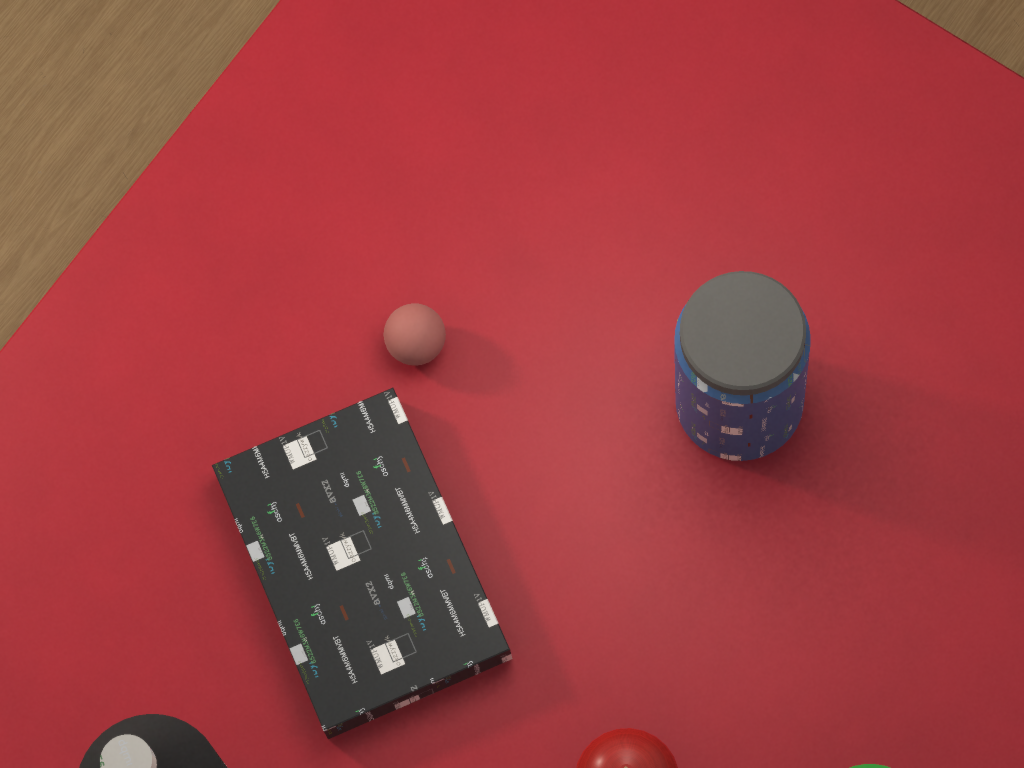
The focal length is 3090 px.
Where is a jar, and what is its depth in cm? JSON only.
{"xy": [741, 365], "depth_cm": 197.7}
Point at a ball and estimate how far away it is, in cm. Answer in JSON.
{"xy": [414, 334], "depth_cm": 211.3}
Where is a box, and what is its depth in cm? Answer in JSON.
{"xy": [361, 563], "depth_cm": 207.7}
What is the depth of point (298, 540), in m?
2.085
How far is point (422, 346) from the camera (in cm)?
211.6
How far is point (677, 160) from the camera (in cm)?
218.8
